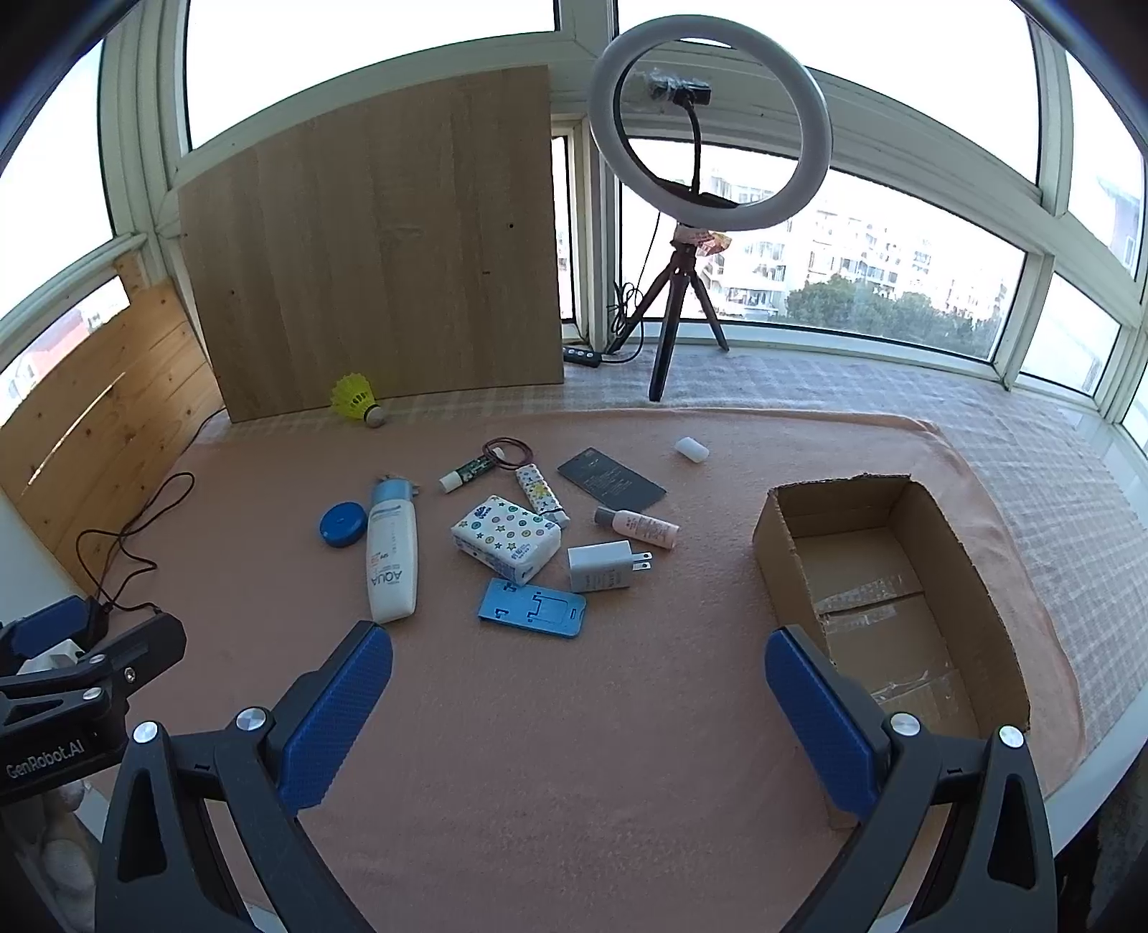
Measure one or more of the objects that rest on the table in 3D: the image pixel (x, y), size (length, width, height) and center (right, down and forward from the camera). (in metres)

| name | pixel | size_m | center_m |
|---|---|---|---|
| white power adapter | [602, 566] | [0.061, 0.022, 0.035] | [0.028, 0.078, 0.328] |
| white lotion bottle | [392, 555] | [0.136, 0.043, 0.029] | [-0.153, 0.069, 0.353] |

